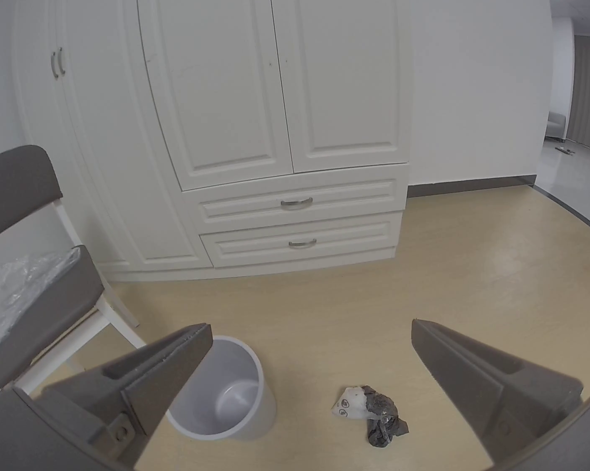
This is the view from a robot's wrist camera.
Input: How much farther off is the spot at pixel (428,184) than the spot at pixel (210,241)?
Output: 434 mm.
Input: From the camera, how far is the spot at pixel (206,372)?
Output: 502 mm.
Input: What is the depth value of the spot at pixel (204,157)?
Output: 646 mm.
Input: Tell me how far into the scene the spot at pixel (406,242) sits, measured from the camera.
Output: 998 mm.
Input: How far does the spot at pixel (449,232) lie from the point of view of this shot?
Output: 995 mm.
